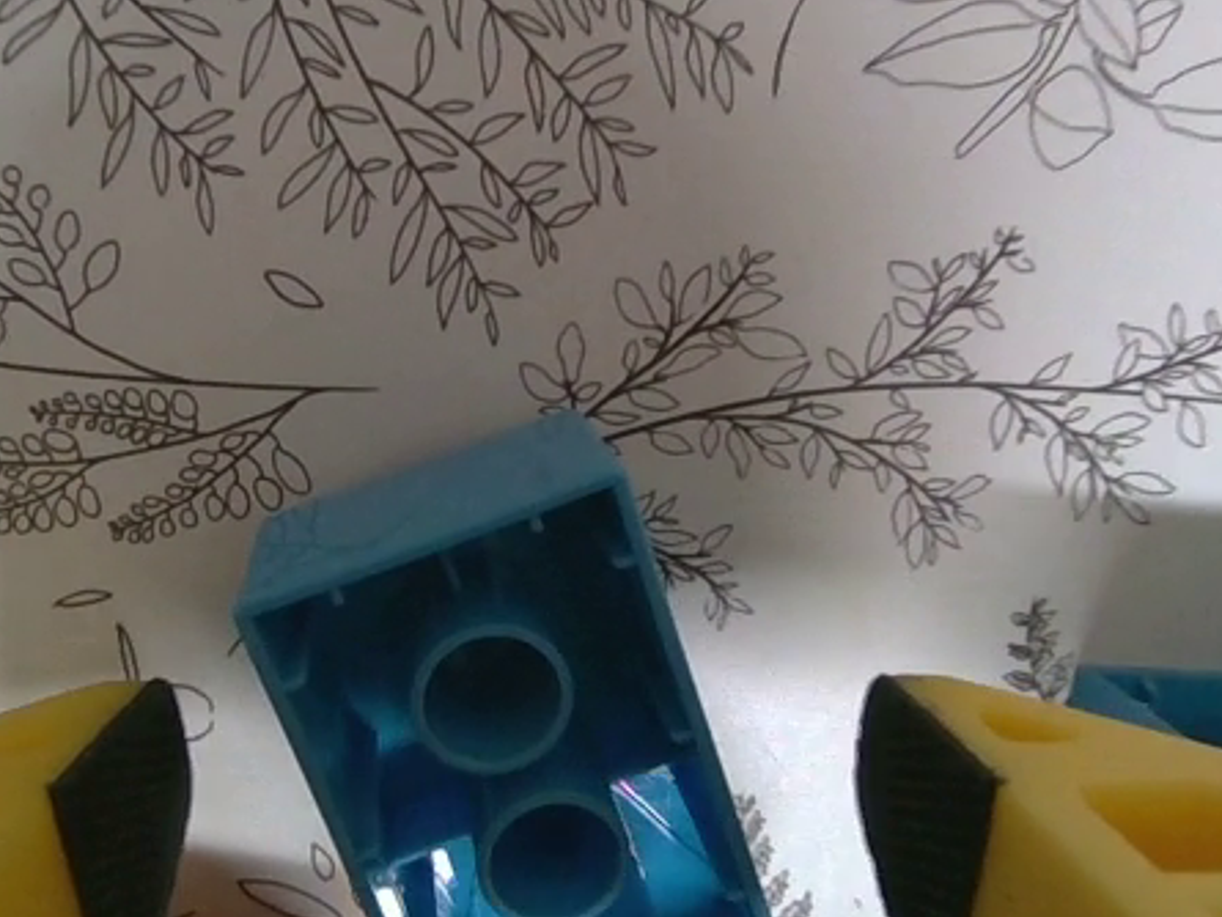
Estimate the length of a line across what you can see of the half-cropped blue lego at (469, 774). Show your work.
Actual span ≈ 3.1 cm
Edge pixels: (329, 825), (694, 694)
Span in the image = √((694 − 329)² + (825 − 694)²) = 388 px
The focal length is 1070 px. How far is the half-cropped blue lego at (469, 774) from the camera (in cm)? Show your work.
Distance from the camera = focal length × actual span ÷ span in the image = 1070 × 3.1 ÷ 388 = 8.5 cm
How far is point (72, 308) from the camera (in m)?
0.098
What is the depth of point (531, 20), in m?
0.098
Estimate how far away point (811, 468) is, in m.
0.109
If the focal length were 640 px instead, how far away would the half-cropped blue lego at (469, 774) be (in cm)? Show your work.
Distance from the camera = focal length × actual span ÷ span in the image = 640 × 3.1 ÷ 388 = 5.1 cm
